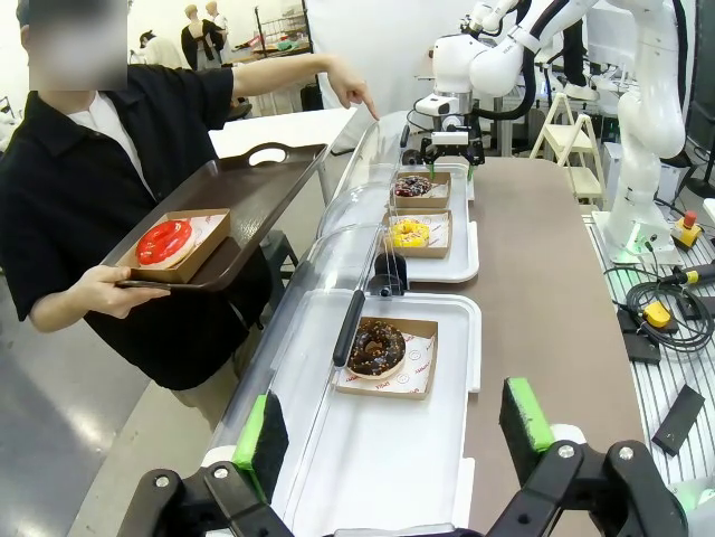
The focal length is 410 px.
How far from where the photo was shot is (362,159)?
2.533 ft

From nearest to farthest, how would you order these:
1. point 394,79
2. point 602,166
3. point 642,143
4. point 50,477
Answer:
point 642,143 < point 50,477 < point 602,166 < point 394,79

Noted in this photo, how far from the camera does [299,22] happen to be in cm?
389.5

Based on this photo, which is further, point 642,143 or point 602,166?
point 602,166

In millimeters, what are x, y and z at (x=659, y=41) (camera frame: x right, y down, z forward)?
(605, -462, 543)

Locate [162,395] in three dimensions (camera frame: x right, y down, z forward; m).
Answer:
(-0.886, 0.555, 1.653)

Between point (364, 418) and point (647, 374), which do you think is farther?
point (647, 374)

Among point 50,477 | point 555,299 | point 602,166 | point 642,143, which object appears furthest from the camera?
point 602,166

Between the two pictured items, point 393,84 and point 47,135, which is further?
point 393,84

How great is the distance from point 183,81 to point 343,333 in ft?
1.950

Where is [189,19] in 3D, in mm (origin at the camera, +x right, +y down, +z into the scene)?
(-1807, -2745, 3515)

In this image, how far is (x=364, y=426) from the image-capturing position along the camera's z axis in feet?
1.659

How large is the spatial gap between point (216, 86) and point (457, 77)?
0.491 metres

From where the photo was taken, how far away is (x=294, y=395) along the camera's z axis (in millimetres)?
552

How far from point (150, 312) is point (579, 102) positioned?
7.798 feet

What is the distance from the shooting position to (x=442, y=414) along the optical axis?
1.646 ft

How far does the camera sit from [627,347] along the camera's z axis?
67.9 centimetres

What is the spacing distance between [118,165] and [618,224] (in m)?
1.103

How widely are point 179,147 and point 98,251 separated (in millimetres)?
234

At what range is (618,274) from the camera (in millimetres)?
854

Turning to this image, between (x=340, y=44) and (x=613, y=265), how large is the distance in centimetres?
252.9

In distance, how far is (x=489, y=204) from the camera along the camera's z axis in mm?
886

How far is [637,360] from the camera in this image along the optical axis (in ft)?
2.165
